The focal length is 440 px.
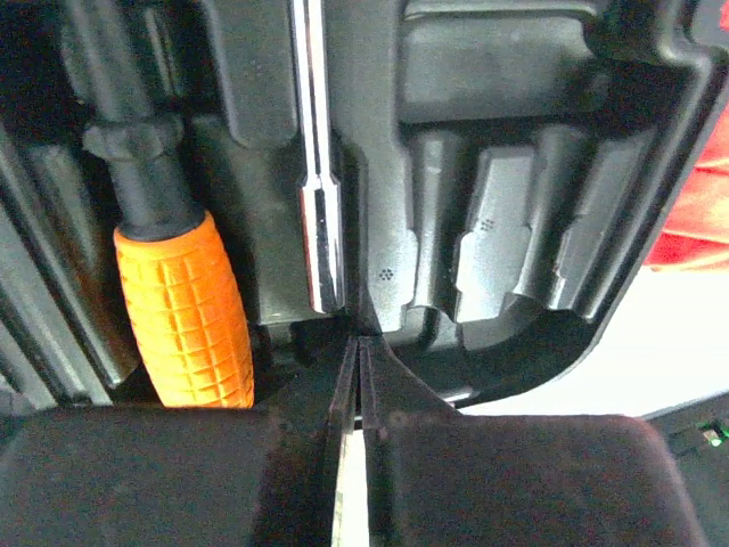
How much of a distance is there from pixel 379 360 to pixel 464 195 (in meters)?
0.05

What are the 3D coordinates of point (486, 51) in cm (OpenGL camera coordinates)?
(2.7, 5.1, -9.9)

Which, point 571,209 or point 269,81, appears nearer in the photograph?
point 269,81

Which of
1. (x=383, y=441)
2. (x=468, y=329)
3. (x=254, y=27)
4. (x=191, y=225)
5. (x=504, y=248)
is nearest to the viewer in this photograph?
(x=383, y=441)

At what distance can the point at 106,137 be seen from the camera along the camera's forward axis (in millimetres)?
87

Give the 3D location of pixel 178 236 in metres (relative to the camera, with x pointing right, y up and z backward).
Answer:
(-0.041, 0.010, -0.097)

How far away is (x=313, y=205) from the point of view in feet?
0.34

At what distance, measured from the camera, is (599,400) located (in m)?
0.19

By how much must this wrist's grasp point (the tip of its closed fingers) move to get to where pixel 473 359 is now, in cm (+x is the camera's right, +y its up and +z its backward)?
(4.0, -0.8, 0.0)

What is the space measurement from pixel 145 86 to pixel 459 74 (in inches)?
2.68

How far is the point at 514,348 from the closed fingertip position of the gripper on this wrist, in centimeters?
5.4

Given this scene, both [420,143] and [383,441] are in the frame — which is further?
[420,143]

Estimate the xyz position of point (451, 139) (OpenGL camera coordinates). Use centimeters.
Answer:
(2.0, 3.3, -10.3)

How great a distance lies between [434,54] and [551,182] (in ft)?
0.15

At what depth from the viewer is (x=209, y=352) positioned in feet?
0.35

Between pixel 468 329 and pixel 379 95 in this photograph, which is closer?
pixel 379 95

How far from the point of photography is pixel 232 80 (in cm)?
8.6

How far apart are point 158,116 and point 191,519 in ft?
0.28

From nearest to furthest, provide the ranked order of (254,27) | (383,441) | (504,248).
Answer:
(383,441)
(254,27)
(504,248)

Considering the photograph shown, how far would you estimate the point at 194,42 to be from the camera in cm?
9.0

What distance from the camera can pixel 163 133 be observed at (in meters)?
0.09

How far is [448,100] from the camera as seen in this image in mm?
105

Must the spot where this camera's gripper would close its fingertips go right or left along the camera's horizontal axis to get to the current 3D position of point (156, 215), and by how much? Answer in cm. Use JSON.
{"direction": "left", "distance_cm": 4.2}

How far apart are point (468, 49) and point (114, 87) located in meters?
0.07

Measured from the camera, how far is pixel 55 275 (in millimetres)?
95

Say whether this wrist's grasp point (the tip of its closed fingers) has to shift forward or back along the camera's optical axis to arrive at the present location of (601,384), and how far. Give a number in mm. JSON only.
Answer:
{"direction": "forward", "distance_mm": 36}
